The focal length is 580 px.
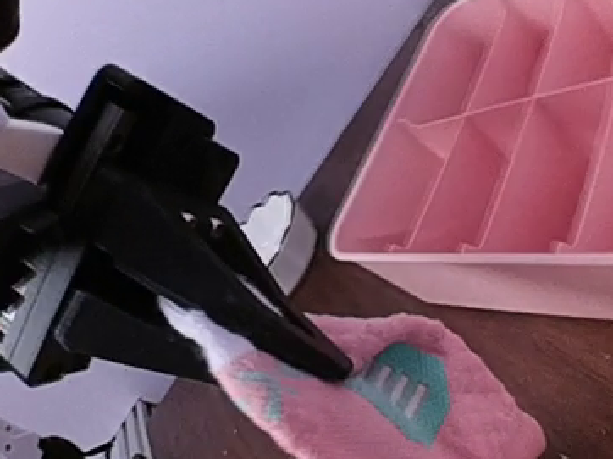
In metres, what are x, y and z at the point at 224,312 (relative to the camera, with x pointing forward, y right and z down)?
(0.148, -0.021, 0.022)

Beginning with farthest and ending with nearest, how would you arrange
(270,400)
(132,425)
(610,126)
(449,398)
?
(132,425) > (610,126) > (449,398) > (270,400)

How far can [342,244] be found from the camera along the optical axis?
374 millimetres

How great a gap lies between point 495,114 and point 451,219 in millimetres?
74

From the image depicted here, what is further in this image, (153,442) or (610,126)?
(153,442)

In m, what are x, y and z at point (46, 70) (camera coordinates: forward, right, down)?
(0.613, -0.308, -0.184)

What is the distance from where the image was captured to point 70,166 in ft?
0.504

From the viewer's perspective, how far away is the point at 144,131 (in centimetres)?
17.6

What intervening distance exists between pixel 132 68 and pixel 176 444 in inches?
17.12

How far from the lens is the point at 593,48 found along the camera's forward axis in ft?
1.138

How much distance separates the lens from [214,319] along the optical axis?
14.8 cm

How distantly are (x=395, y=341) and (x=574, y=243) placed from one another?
0.109 meters

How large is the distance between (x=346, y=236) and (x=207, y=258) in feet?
0.782

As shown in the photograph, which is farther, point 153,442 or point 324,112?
point 324,112

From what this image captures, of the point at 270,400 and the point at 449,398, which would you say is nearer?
the point at 270,400

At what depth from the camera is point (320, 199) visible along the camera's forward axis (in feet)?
2.113

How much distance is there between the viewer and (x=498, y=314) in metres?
0.339

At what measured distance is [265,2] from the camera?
690 mm

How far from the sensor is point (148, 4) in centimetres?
64.1

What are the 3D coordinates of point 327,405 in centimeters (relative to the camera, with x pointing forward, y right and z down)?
(14.6, 0.5, 4.6)

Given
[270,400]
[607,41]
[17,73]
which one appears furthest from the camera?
[17,73]

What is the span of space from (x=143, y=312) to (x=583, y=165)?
0.290 m

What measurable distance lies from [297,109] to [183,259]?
0.600m
